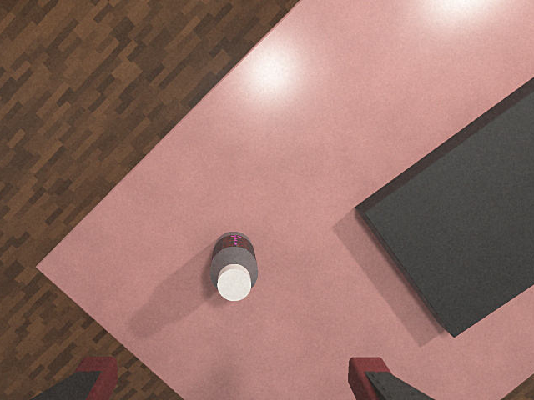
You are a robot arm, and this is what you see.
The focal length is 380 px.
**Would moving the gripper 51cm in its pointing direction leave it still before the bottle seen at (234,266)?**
no

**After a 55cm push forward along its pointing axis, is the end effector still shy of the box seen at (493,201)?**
no

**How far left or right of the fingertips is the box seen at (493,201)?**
Close to 26.9cm to the right.

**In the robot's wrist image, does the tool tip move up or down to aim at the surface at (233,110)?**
Up, toward the surface at (233,110).

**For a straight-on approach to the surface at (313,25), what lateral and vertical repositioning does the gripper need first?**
Move 8.3cm to the right and 19.0cm up to align with the surface at (313,25).

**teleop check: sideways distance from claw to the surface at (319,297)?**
10.0cm to the right, approximately.

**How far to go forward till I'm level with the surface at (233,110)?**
I'd say 30.2cm.

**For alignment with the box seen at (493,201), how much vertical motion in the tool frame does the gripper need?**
You need 1.0cm up.

